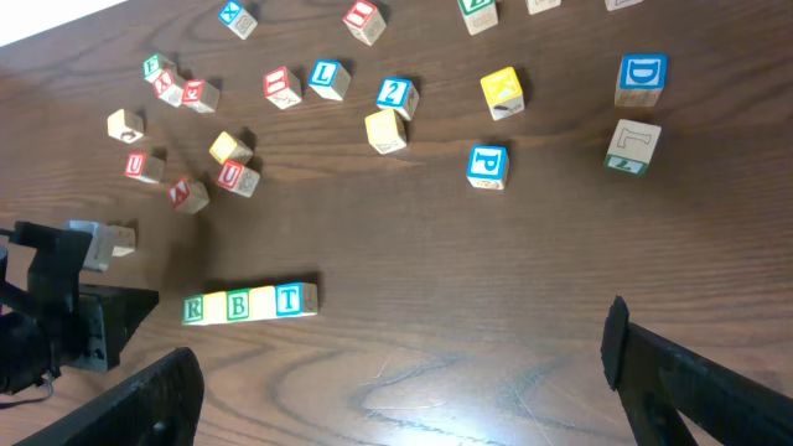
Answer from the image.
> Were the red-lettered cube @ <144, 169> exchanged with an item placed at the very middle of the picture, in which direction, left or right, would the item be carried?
left
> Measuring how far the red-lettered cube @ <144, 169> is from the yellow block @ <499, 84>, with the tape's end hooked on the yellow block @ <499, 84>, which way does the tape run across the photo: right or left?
left
